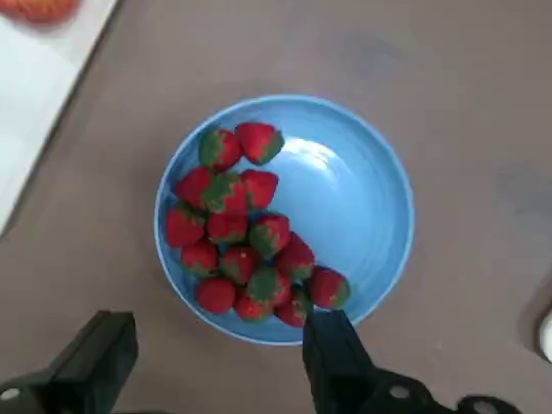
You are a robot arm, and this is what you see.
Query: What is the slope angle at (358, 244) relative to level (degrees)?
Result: 10°.
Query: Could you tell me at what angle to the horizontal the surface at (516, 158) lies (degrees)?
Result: 0°.
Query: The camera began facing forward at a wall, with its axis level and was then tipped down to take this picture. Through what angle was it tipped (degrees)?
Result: 77°.
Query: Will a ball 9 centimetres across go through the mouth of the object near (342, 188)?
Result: Yes.
